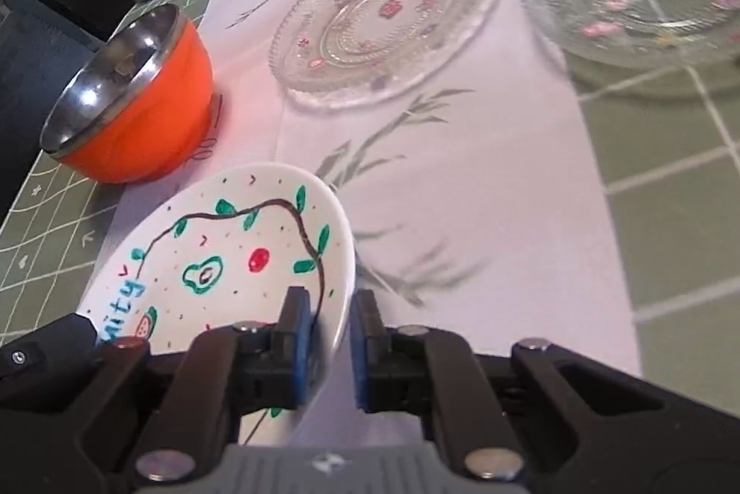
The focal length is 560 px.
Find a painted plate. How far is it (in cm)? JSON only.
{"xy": [392, 15], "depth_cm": 32.7}
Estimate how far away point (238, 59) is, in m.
0.414
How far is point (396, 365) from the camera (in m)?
0.094
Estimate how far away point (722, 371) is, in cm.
11.9
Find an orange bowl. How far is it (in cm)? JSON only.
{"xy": [134, 113], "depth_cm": 31.0}
